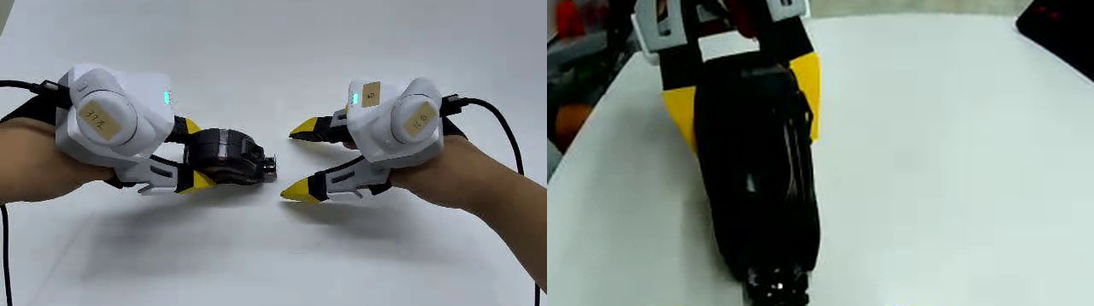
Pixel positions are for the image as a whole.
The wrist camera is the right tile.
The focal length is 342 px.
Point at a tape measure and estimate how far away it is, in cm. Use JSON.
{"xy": [761, 169], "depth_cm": 12.9}
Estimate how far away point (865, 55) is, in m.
0.354
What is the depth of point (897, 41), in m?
0.389
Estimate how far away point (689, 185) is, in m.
0.209
